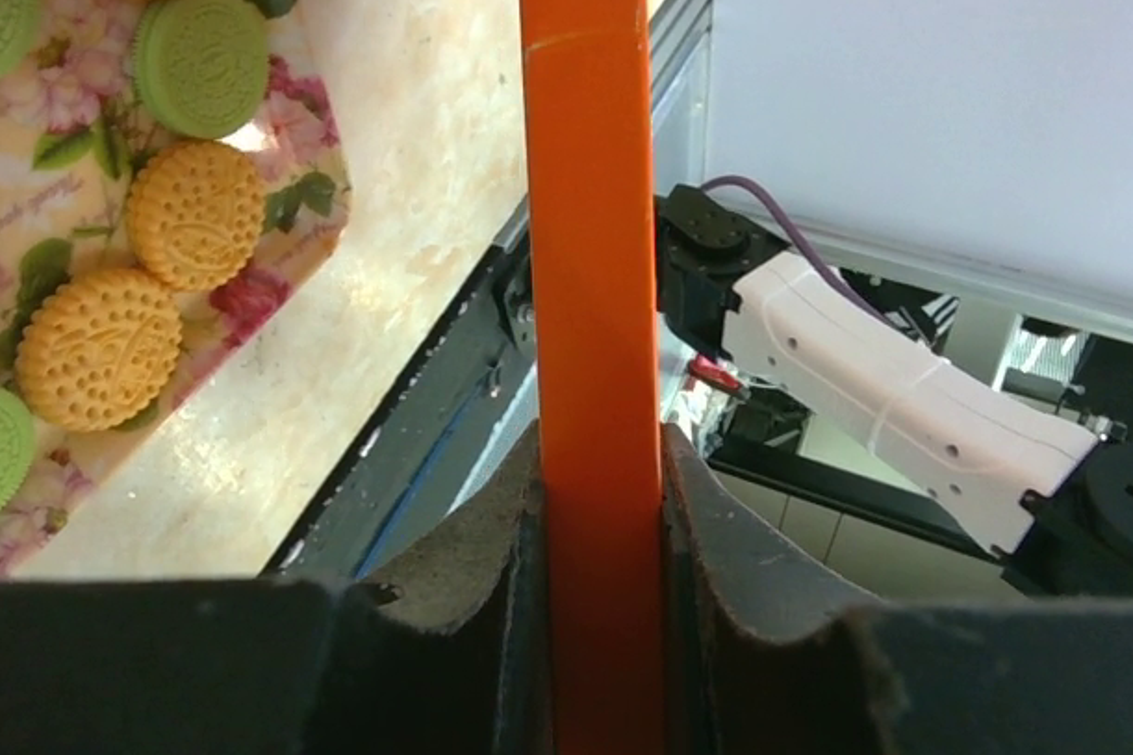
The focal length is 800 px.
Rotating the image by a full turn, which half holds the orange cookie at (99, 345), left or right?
left

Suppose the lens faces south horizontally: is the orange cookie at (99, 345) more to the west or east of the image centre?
east

